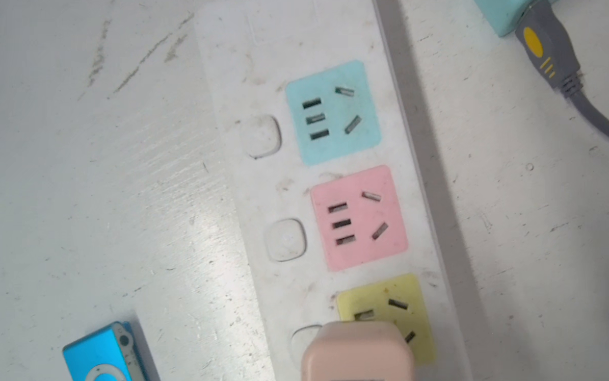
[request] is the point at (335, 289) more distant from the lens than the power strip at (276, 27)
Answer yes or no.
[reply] No.
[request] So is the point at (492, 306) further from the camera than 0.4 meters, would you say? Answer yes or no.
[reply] No.
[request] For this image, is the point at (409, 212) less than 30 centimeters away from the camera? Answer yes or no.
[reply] Yes.
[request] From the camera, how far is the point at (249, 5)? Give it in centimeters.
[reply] 16 centimeters.
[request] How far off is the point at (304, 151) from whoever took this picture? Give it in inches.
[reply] 6 inches.
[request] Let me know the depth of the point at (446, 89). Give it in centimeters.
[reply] 17 centimeters.
